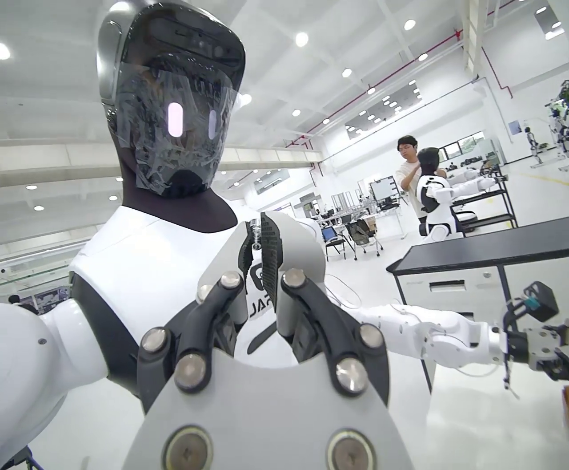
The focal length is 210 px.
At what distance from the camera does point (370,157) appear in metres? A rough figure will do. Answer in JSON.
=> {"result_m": 5.9}
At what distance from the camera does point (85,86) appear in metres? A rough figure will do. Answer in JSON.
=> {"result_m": 2.9}
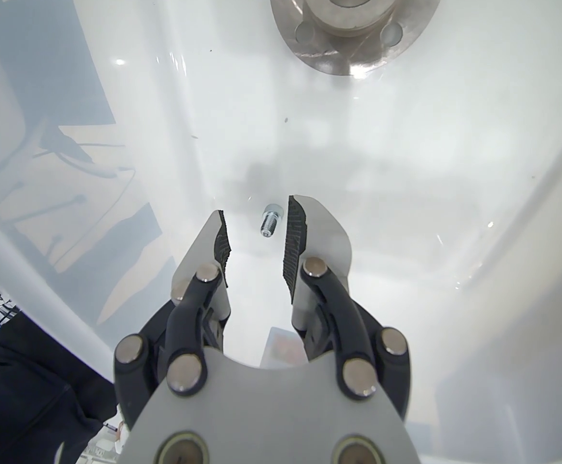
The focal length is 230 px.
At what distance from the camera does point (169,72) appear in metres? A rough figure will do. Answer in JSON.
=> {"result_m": 0.1}
